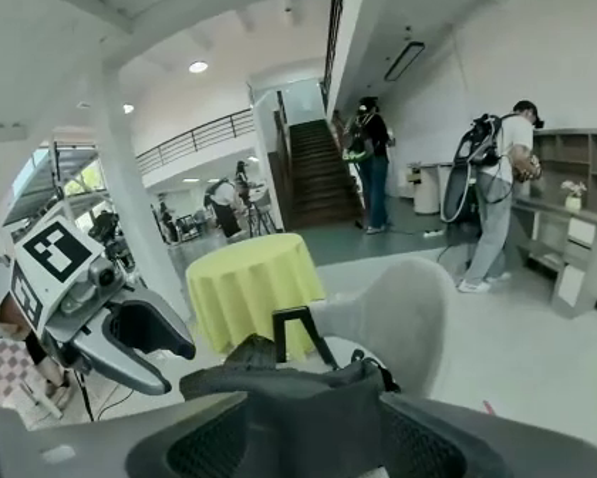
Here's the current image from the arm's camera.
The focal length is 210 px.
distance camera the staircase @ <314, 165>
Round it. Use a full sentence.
The range from the camera to the staircase @ <314, 165> is 4.8 meters.
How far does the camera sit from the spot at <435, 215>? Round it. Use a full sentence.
The spot at <435, 215> has a depth from the camera of 2.8 meters.
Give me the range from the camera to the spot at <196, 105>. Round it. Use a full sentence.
The spot at <196, 105> lies at roughly 6.3 meters from the camera.
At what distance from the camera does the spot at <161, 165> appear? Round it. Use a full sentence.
The distance between the camera and the spot at <161, 165> comes out to 7.0 meters.
